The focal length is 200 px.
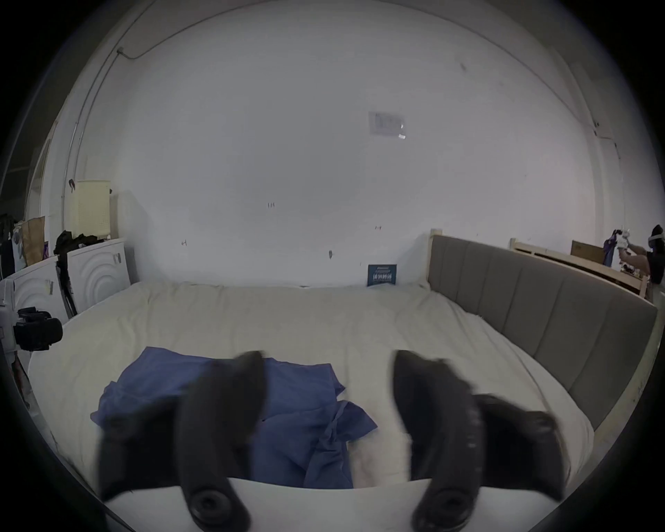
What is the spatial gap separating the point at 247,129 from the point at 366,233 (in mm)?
957

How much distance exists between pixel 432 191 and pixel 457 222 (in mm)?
270

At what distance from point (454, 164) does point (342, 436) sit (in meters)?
1.419

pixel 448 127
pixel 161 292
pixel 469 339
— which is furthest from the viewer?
pixel 448 127

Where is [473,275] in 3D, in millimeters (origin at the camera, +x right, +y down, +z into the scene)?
(552, 35, 642)

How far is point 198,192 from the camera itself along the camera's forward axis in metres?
0.992

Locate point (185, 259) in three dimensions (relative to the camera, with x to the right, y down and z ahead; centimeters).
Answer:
(-99.0, -4.7, 108.6)

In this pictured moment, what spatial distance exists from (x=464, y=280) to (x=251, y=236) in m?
1.108

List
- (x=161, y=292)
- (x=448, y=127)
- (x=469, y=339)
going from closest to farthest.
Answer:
1. (x=469, y=339)
2. (x=161, y=292)
3. (x=448, y=127)

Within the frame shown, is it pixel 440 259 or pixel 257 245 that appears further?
pixel 257 245

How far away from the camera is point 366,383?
404mm

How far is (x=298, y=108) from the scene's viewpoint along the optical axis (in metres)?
0.898

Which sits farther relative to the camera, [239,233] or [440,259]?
[239,233]

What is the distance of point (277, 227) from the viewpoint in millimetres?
1065

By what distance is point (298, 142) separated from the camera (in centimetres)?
95.4

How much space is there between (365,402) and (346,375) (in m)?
0.092

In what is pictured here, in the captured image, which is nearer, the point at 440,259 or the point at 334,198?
the point at 440,259

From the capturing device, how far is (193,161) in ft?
3.073

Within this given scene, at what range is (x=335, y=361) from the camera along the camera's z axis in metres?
0.487

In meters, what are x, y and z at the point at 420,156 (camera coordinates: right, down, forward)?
(0.528, -0.659, 0.983)

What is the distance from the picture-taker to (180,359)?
409mm

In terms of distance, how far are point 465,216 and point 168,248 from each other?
79.99 inches

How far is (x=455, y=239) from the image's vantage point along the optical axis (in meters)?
0.811
